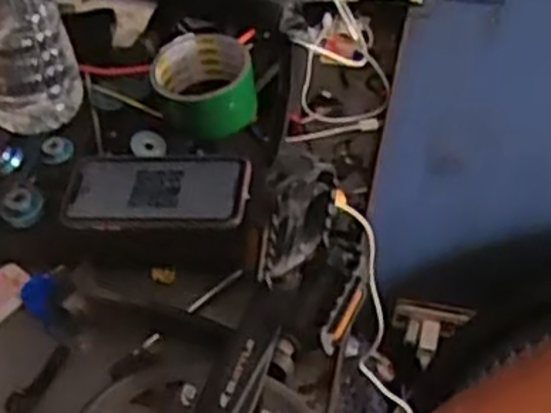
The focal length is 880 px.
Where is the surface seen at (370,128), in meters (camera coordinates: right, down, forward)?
(0.089, -0.073, 0.846)

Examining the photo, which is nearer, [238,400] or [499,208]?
[238,400]

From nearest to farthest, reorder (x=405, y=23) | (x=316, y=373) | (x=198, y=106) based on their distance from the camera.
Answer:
(x=316, y=373) → (x=198, y=106) → (x=405, y=23)

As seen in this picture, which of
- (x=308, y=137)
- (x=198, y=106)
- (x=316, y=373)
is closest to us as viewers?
(x=316, y=373)

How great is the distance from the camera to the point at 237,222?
68.4 cm

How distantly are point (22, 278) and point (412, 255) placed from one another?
64.8 cm

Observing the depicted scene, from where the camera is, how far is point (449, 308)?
4.385 feet

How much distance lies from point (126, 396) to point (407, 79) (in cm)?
55.7

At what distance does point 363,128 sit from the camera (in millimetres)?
849

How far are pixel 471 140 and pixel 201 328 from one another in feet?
1.842

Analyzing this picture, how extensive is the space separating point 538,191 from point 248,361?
0.641 metres

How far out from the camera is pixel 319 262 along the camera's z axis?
69.5 cm

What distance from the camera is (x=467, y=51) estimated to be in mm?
983

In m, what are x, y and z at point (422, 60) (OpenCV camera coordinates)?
(0.161, -0.161, 0.993)

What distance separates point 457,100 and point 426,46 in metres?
0.096

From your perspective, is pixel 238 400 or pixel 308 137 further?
pixel 308 137

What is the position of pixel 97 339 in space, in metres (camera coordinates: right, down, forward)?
(-0.143, 0.107, 0.694)

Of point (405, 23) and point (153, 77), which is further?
point (405, 23)

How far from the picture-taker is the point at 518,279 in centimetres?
121.2

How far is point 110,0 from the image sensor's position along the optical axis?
2.803 ft

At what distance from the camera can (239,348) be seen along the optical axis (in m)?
0.644

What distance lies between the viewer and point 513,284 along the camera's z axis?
3.992 ft

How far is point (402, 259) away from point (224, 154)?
558mm
